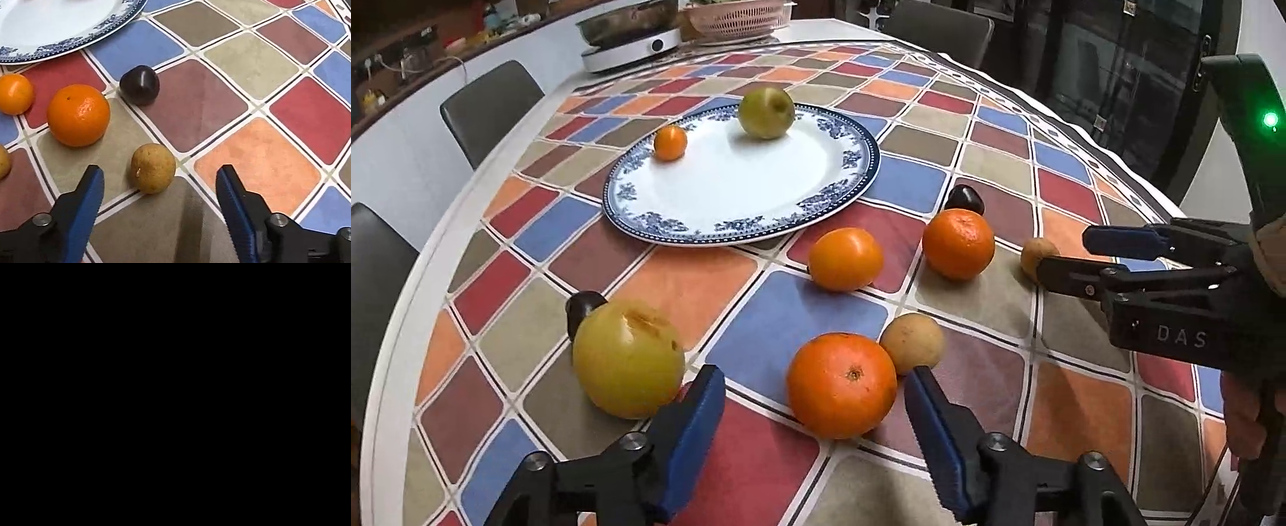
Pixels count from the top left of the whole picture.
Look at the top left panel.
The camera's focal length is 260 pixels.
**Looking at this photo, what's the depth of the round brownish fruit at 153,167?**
13.1 centimetres.

